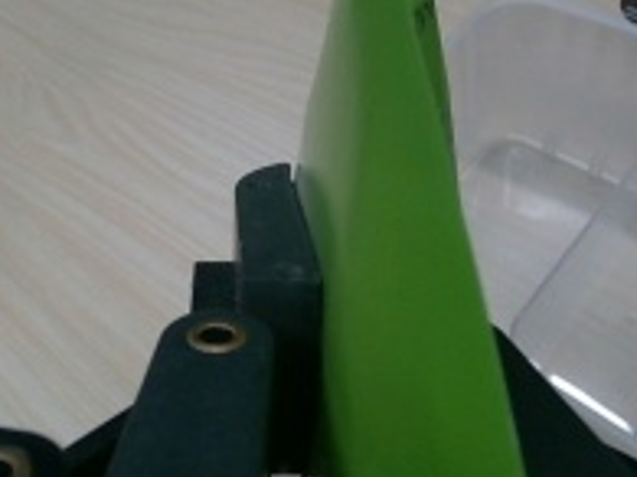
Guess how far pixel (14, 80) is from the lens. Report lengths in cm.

Close to 49.3 cm.

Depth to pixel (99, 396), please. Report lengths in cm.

The depth is 35.8 cm.

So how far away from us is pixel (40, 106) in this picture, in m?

About 0.475 m.

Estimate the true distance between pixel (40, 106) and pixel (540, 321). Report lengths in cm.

Around 34.8 cm.

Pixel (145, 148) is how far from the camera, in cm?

Approximately 44.0 cm.

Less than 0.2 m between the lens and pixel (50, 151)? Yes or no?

no

